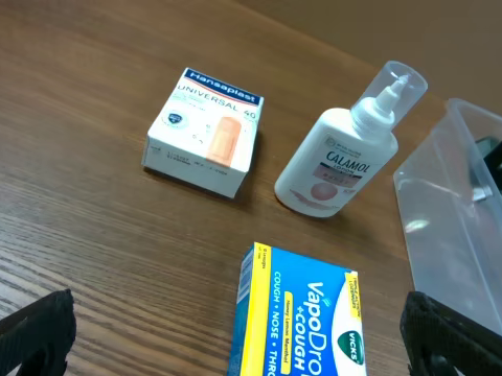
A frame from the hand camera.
To center on the blue-yellow Vapo box at (298, 324), the arm must translate right.
To center on the white Hansaplast box at (201, 136), the arm must translate left.
To center on the Calamol bottle, the arm must translate right.
